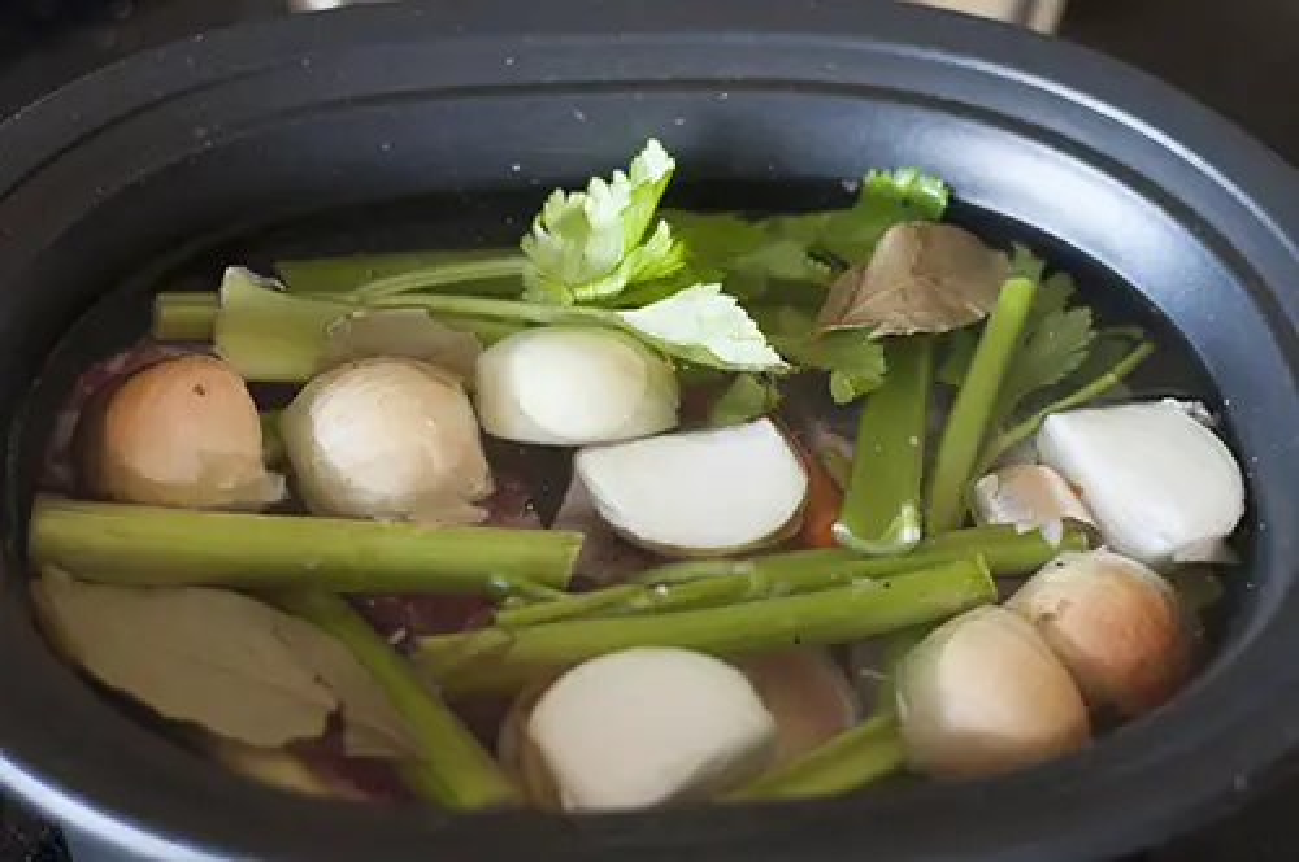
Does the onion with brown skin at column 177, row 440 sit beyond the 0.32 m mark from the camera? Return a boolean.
true
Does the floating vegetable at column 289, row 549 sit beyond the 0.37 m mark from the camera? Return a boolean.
true
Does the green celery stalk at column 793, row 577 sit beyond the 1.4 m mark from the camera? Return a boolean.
false
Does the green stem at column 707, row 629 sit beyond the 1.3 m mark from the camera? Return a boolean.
false
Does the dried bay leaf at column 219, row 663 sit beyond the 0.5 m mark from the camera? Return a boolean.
true
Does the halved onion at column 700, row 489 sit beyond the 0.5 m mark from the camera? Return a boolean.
true
